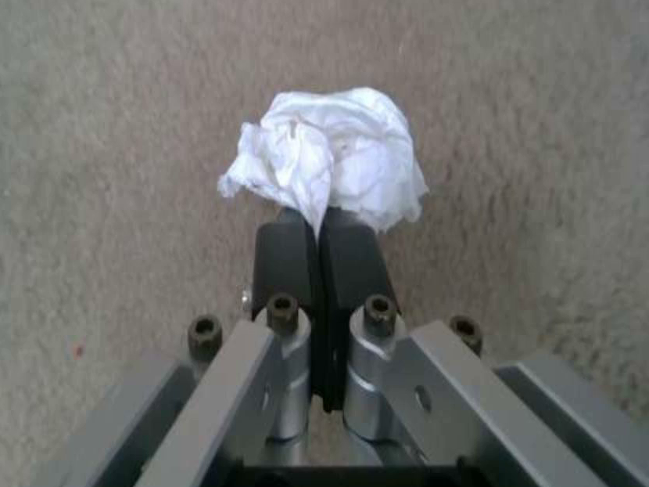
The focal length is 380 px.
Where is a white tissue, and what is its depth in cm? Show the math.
Location: (321, 150)
Opposite edges: (229, 169), (414, 157)
Size in pixels = √((414 - 229)² + (169 - 157)²) = 185 px
True size ≈ 6.9 cm
Depth = focal length × true size / size in pixels = 380 × 6.9 / 185 = 14.2 cm
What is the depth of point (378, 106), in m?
0.140
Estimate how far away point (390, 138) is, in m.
0.139
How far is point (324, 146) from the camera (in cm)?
13.7
